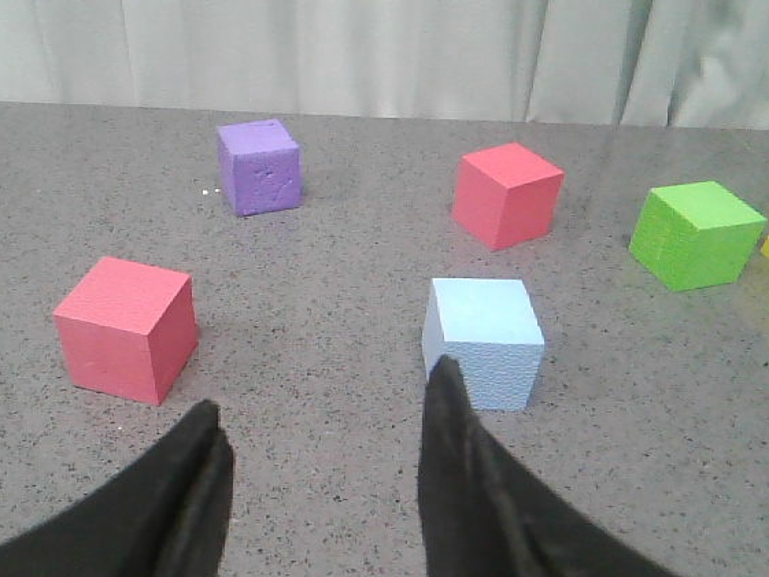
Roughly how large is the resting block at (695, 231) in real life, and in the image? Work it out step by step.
Physical size ≈ 9.1 cm
Opposite edges: (668, 286), (719, 186)
Apparent size = √((719 − 668)² + (286 − 186)²) = 112 px
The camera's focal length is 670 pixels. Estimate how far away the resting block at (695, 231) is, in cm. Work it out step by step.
Depth = focal length × physical size ÷ apparent size = 670 × 9.1 ÷ 112 = 54.4 cm
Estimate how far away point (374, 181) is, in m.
0.656
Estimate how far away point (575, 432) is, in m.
0.418
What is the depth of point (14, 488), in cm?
37.3
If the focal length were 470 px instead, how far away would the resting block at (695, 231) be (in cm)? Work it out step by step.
Depth = focal length × physical size ÷ apparent size = 470 × 9.1 ÷ 112 = 38.2 cm
